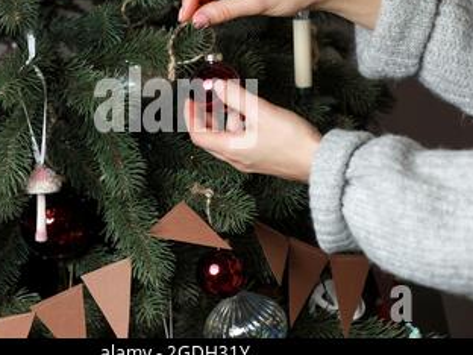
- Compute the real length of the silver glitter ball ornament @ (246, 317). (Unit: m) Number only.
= 0.09
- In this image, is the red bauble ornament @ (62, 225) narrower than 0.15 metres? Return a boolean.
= True
